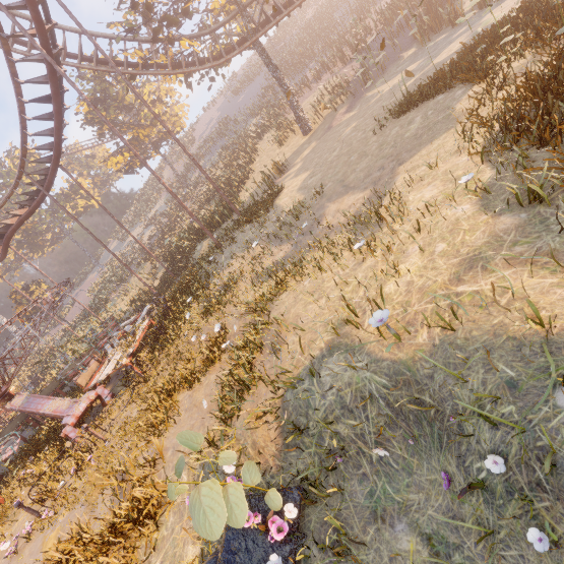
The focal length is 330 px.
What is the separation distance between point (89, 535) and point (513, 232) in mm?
7920

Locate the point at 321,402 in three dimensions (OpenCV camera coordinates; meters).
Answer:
(0.48, 1.48, 3.92)

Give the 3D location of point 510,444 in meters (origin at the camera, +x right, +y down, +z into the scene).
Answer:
(1.66, 1.18, 2.34)

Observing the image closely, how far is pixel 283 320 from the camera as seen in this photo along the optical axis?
20.4 feet

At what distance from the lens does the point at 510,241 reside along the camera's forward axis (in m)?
3.60

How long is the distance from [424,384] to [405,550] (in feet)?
5.09

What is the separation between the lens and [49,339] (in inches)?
1782

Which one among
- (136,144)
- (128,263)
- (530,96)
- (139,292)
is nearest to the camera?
(530,96)

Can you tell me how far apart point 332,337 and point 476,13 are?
66.5 ft

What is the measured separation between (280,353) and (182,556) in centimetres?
325

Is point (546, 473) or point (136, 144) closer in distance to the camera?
point (546, 473)

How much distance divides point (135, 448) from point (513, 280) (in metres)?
7.86

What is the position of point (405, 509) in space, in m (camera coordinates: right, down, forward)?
(1.26, 2.33, 3.25)

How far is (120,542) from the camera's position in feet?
17.2

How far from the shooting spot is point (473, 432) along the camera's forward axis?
268 cm

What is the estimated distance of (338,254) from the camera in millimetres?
7005

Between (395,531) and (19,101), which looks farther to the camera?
(19,101)

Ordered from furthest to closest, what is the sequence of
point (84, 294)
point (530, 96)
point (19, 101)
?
point (84, 294) > point (19, 101) > point (530, 96)

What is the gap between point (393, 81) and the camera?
17.8 metres

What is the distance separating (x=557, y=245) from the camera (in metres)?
3.15

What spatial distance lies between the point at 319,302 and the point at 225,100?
6897cm

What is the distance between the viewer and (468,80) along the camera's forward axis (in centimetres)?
888

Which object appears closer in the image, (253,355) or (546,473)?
(546,473)
